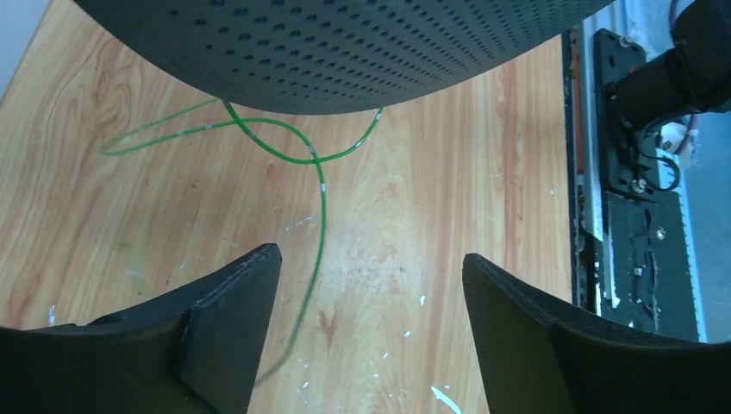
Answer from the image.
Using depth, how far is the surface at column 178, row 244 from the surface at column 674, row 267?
about 434 mm
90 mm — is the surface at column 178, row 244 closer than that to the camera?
no
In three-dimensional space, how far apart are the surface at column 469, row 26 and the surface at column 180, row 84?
about 219 mm
